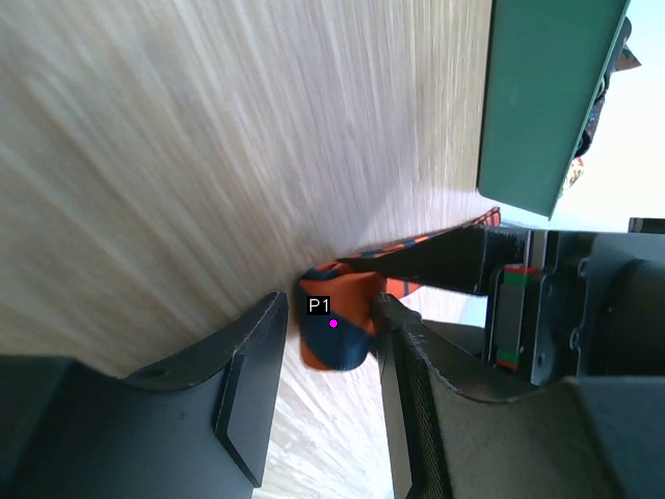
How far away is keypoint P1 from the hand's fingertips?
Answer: approx. 1.0 centimetres
